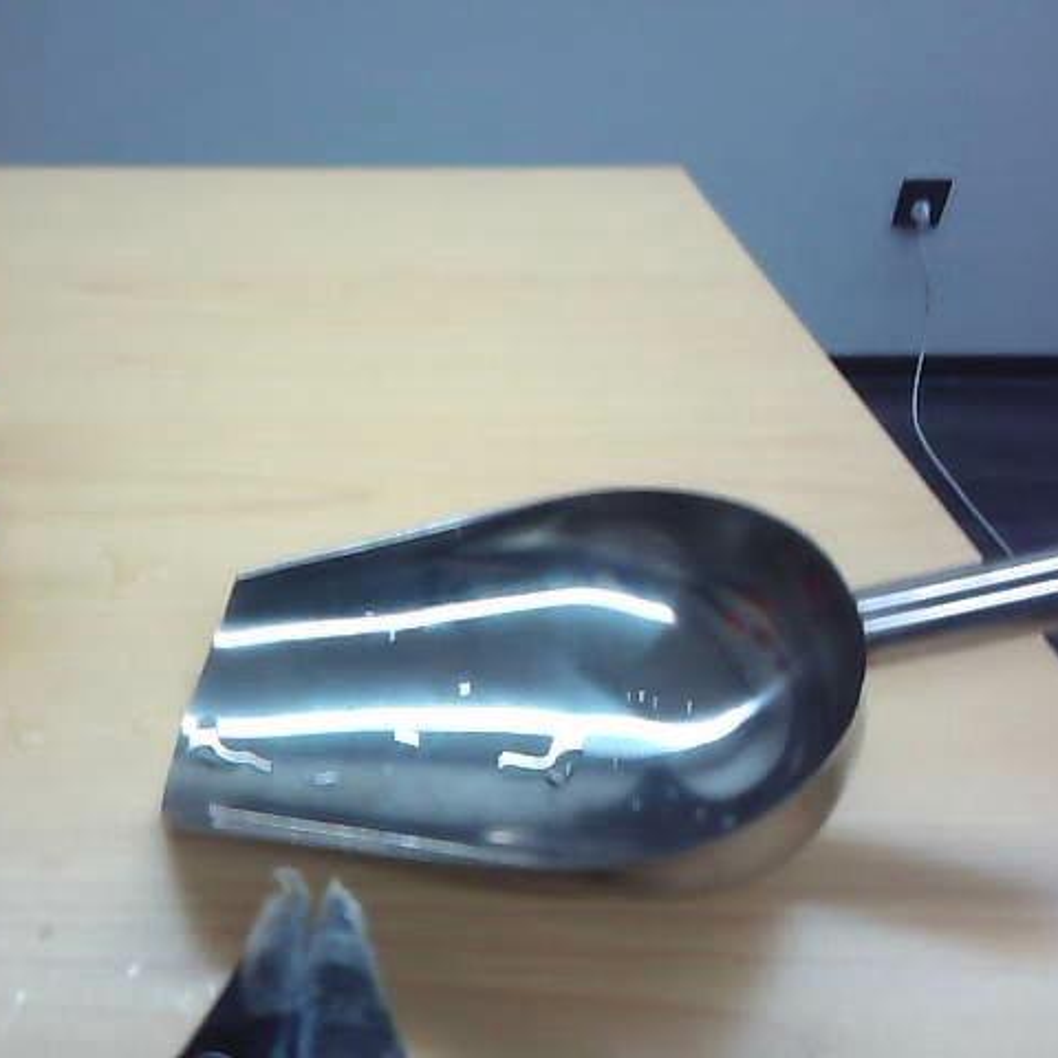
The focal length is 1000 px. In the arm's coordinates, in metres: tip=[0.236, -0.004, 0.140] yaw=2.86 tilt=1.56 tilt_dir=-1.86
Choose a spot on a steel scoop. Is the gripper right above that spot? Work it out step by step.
Steel scoop: at (552, 673)
Spot straight below the gripper: below the image
Offset right in the image ≈ 0.044 m
Offset up in the image ≈ 0.140 m
Image right, in the arm's axes = (cos(yaw), sin(yaw)) = (cos(2.86), sin(2.86)) = (-0.961, 0.278)
Image up, in the arm's axes = (-sin(yaw), cos(yaw)) = (-0.278, -0.961)
Move = offset right × image right + offset up × image up = 0.044 × (-0.961, 0.278) + 0.140 × (-0.278, -0.961) = (-0.081, -0.122) m
Goal = tip + move = (0.236, -0.004) + (-0.081, -0.122) = (0.155, -0.126) m
Distance to move = √((-0.081)² + (-0.122)²) = 0.146 m
Lined up (within 0.02 m)? 0.146 ≥ 0.02, so no
